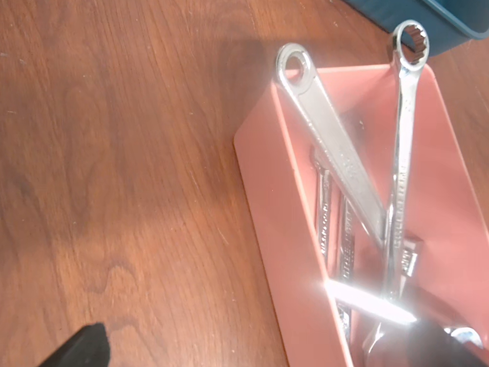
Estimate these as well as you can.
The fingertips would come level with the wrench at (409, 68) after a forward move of 170mm.
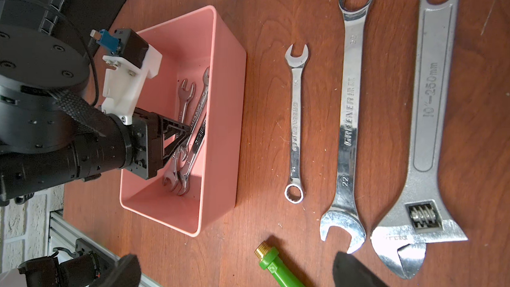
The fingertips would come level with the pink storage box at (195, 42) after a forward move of 264mm.
